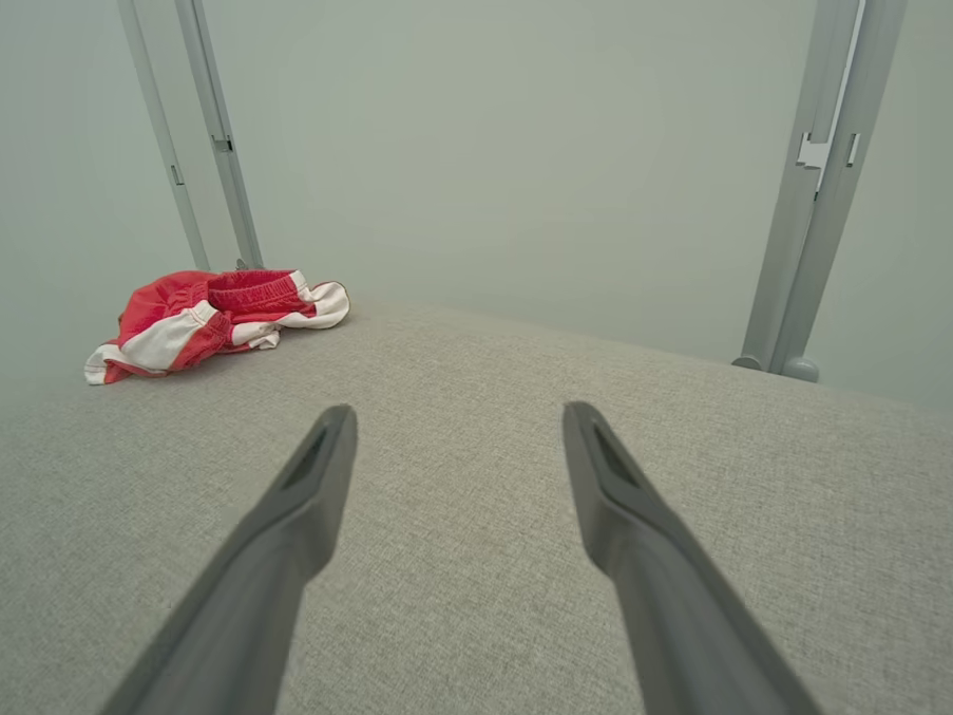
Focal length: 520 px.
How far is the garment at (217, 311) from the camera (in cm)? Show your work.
Actual span ≈ 19.1 cm
Edges: (118, 336), (336, 282)
Span in pixels = √((336 - 118)² + (336 - 282)²) = 225 px
Distance = focal length × actual span / span in pixels = 520 × 19.1 / 225 = 44.1 cm
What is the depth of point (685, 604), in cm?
6.8
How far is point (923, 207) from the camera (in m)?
0.512
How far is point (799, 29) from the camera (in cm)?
50.4
